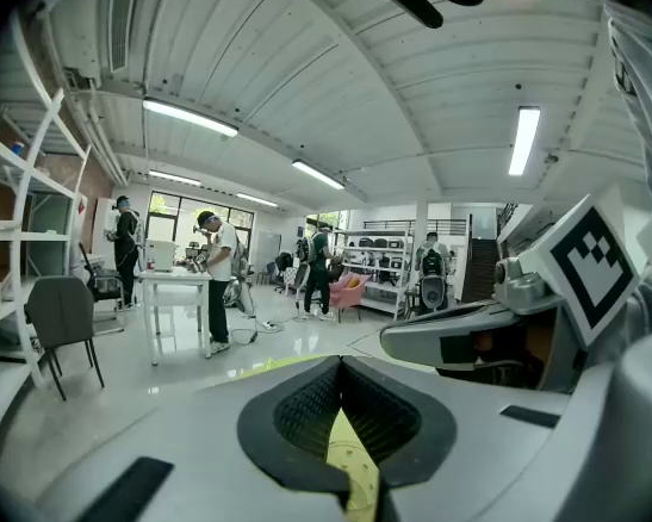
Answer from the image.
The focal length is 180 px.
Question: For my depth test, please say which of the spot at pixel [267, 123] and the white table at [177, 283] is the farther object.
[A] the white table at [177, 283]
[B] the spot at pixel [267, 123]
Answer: [B]

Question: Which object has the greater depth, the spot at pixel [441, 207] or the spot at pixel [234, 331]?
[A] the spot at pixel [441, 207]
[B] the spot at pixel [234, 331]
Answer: [A]

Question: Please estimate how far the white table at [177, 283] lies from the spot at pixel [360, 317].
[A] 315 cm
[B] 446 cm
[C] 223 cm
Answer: [A]

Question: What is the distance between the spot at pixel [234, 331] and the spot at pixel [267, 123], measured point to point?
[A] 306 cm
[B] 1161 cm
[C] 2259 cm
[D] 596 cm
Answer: [A]

